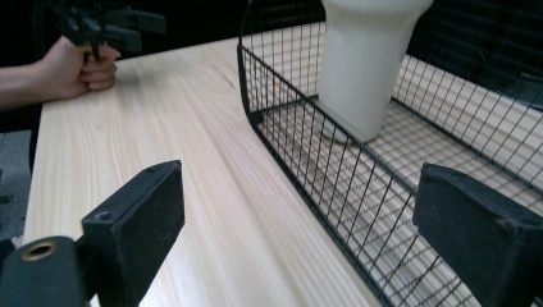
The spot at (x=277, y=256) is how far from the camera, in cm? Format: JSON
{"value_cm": 22.6}
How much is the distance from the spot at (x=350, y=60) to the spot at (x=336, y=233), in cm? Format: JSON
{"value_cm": 15.6}
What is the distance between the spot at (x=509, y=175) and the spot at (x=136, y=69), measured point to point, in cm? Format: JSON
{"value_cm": 55.3}
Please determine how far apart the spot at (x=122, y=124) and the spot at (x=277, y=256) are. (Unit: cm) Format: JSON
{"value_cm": 27.3}
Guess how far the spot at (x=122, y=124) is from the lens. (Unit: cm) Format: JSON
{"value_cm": 36.5}
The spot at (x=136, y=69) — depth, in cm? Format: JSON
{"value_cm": 49.0}
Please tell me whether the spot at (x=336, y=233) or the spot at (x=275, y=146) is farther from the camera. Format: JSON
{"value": "spot at (x=275, y=146)"}
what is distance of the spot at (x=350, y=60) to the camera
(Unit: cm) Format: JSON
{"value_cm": 25.7}
